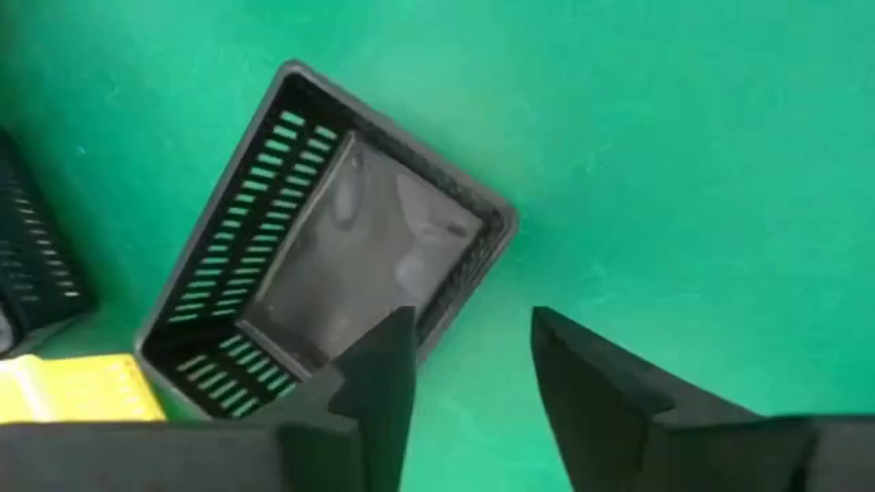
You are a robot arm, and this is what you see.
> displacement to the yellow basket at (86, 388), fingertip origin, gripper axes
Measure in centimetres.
19.4 cm left; 8.9 cm down; 9.1 cm forward
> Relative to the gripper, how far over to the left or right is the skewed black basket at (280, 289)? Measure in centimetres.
9.8 cm left
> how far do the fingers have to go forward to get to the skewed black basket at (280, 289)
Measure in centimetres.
12.3 cm
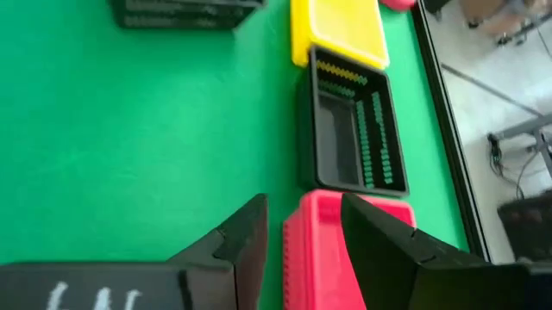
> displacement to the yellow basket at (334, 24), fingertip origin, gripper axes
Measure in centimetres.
6.8 cm right; 9.2 cm up; 34.0 cm forward
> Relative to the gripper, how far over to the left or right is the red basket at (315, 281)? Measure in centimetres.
1.4 cm right
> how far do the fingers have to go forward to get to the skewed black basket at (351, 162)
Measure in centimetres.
20.7 cm
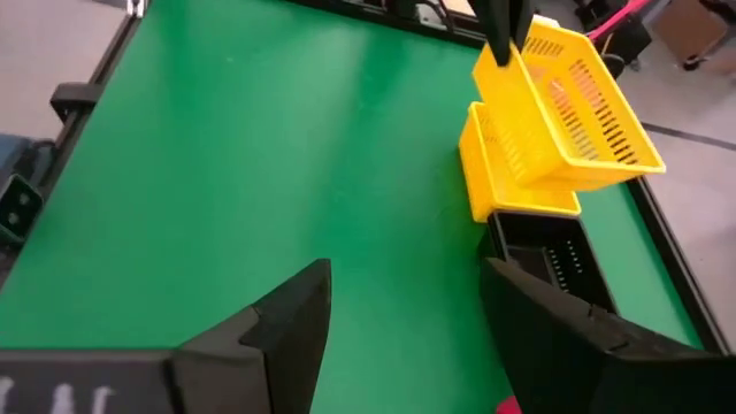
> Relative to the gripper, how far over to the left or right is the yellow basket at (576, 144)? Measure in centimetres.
17.9 cm right
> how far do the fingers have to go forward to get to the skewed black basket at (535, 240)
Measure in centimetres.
29.0 cm
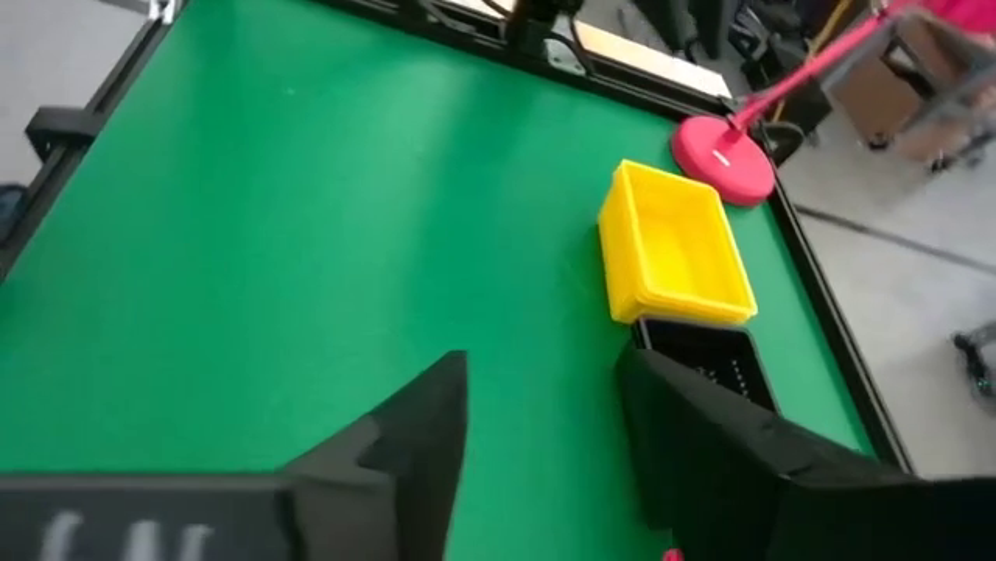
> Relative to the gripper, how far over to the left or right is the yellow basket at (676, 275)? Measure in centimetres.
15.9 cm right
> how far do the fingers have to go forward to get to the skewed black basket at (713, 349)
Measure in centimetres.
28.2 cm
